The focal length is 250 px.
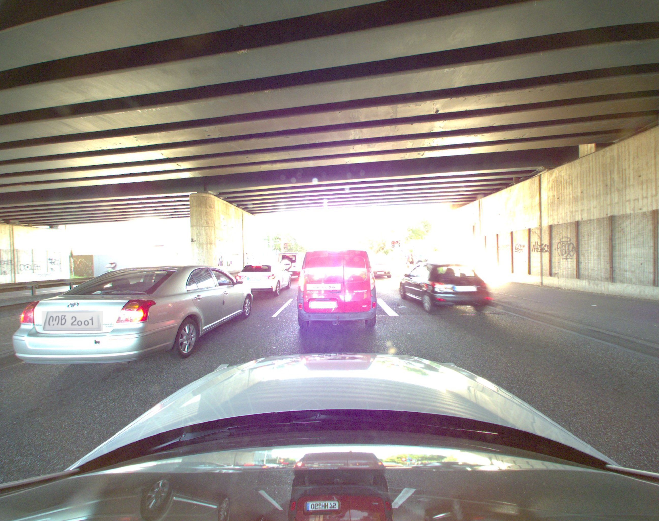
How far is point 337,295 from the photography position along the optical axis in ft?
17.0

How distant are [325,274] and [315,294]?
0.47m

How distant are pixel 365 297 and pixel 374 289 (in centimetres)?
26

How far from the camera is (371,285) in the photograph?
5266 mm

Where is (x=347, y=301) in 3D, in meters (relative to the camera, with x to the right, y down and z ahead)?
(0.29, 0.89, 5.20)

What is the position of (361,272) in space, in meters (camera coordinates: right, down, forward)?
(0.59, 0.29, 5.23)

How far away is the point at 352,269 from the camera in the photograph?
5.21 m

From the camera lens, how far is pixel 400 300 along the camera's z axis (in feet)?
29.0

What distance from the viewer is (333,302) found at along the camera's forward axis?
518 centimetres

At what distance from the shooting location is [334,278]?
5.18 metres

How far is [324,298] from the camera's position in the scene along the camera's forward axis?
5.17 metres

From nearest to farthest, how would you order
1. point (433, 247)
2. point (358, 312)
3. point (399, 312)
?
point (358, 312) → point (399, 312) → point (433, 247)

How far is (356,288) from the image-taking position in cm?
518

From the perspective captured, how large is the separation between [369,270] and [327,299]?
109 centimetres

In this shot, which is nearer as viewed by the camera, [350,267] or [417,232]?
[350,267]

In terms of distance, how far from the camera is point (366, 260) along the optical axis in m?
5.28

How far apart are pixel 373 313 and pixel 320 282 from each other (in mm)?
1290

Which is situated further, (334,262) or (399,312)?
(399,312)

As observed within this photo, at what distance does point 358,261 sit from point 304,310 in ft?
5.00

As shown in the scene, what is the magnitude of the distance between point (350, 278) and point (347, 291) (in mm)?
273

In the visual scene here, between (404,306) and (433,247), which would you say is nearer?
(404,306)

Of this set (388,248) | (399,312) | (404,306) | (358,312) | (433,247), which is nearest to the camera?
(358,312)

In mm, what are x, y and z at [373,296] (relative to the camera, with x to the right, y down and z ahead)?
(820, 775, 5196)
